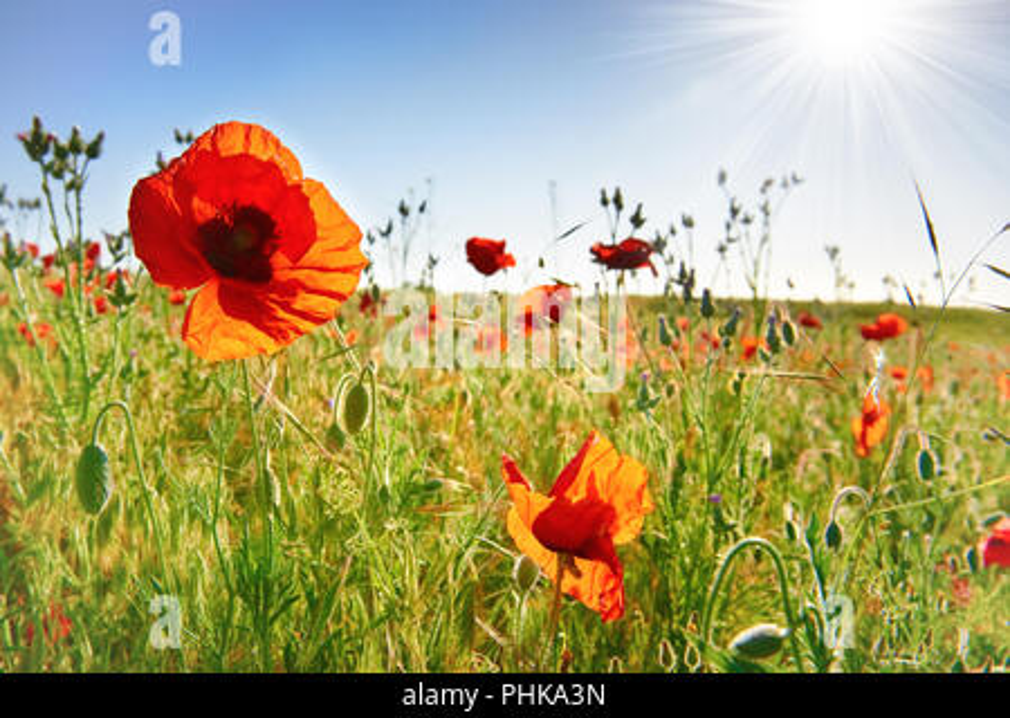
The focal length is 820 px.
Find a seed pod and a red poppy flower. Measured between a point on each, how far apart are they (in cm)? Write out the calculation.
Seed pod: pixel (93, 479), depth ~ 25.3 cm
Red poppy flower: pixel (245, 243), depth ~ 24.4 cm
Difference in the image plane ~ 8.7 cm
Depth difference = 25.3 - 24.4 = 0.9 cm
Straight-line distance = sqrt(difference in the image plane**2 + depth difference**2) = sqrt(8.7**2 + 0.9**2) = 8.7 cm
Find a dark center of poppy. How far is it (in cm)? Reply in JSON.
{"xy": [241, 243], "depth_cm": 24.4}
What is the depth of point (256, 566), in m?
0.243
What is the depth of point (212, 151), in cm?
22.8
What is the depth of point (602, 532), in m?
0.216
